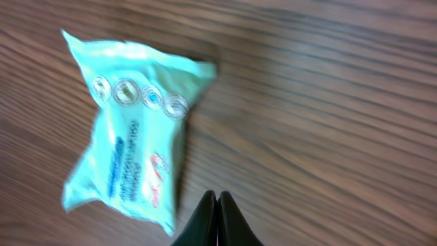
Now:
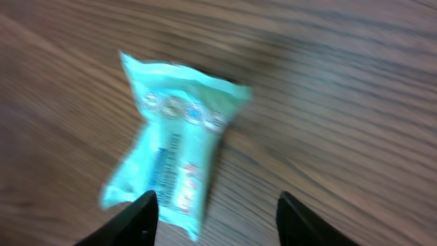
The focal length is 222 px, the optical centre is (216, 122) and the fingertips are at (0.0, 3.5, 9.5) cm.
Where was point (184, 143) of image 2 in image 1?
[146, 131]
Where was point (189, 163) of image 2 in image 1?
[152, 153]
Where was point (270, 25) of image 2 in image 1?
out of view
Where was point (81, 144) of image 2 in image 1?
[39, 140]
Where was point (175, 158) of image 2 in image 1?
[135, 148]
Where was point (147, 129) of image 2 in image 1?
[102, 118]
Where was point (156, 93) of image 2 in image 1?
[106, 76]
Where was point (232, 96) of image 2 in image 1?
[193, 75]
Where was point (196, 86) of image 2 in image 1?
[152, 66]
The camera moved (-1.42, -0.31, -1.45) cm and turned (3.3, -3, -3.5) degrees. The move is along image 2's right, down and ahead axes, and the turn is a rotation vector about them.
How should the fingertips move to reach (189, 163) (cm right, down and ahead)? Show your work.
Same point in image 1: (152, 153)
Lens distortion: small
With the camera's turn undone = (152, 153) rotated by (-3.3, 3, 3.5) degrees = (162, 162)
Disparity in x = 162 - 189 = -27 px
Pixels from centre = 162 - 216 = -54 px
Depth = (focal length * move right - pixels from centre * move ahead) / disparity = (222 * (-1.42) - (-54) * (-1.45)) / (-27) = (-315.24 - 78.3) / (-27) = -393.54 / (-27) = 14.6 cm
Right of the camera = (x - centre x) * depth / focal length = (189 - 216) * 14.6 / 222 = -1.8 cm
Down from the camera = (y - centre y) * depth / focal length = (163 - 122) * 14.6 / 222 = 2.7 cm
From the fingertips = (right, down, depth) - fingertips = (-1.8, 2.7, 14.6) - (0.0, 3.5, 9.5) = (-1.8, -0.8, 5.1) cm
Between the fingers? no
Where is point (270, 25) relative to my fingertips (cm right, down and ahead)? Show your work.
Same point in image 1: out of view, so can't triangulate
Estimated depth: about 15.1 cm
Right of the camera = (x - centre x) * depth / focal length = (270 - 216) * 15.1 / 222 = 3.7 cm
Down from the camera = (y - centre y) * depth / focal length = (25 - 122) * 15.1 / 222 = -6.6 cm
From the fingertips = (right, down, depth) - fingertips = (3.7, -6.6, 15.1) - (0.0, 3.5, 9.5) = (3.7, -10.1, 5.6) cm
Between the fingers? no
